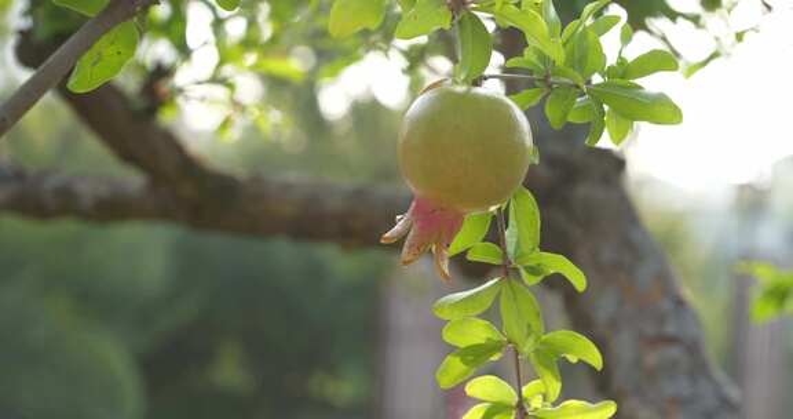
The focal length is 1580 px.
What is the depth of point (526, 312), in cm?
75.3
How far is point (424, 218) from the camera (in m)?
0.702
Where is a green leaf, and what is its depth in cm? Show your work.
Position in the image: (638, 102)
Opposite edges: (591, 87), (682, 117)
Size in the image = sqrt((682 - 591)^2 + (117 - 87)^2) = 96 px
True size ≈ 4.4 cm
Distance = focal length * true size / size in the image = 1580 * 4.4 / 96 = 72.4 cm
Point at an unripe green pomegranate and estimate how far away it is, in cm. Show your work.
Position in the image: (457, 164)
Opposite edges: (409, 262), (492, 93)
Size in the image = sqrt((492 - 409)^2 + (262 - 93)^2) = 188 px
True size ≈ 8.0 cm
Distance = focal length * true size / size in the image = 1580 * 8.0 / 188 = 67.2 cm
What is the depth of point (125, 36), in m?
0.736
